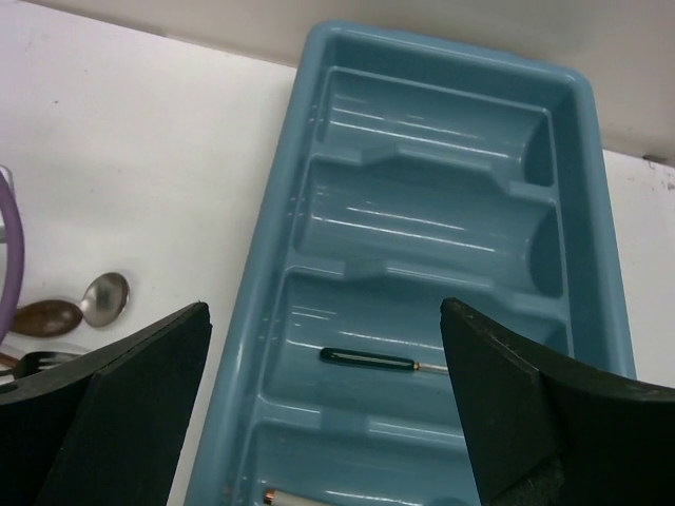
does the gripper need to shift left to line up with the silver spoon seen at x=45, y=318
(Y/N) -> Y
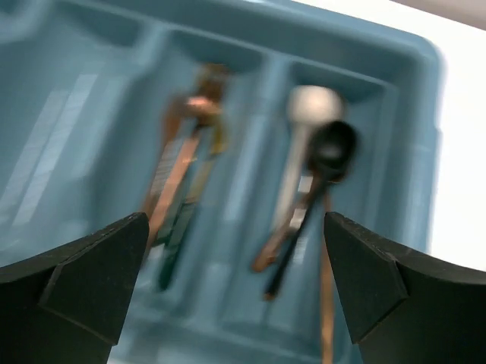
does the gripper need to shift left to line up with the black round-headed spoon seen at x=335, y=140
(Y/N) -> N
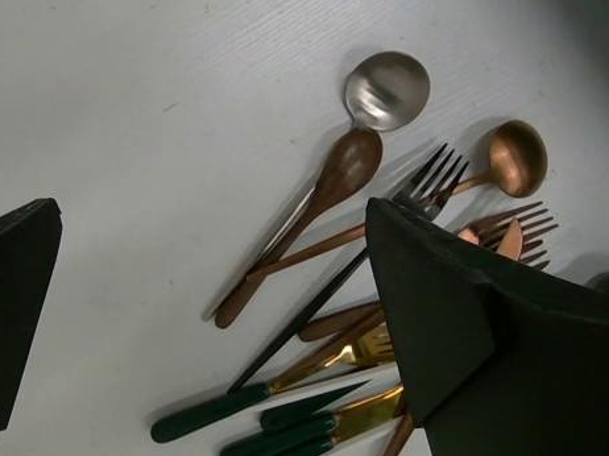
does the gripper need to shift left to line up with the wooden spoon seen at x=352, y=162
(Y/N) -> N
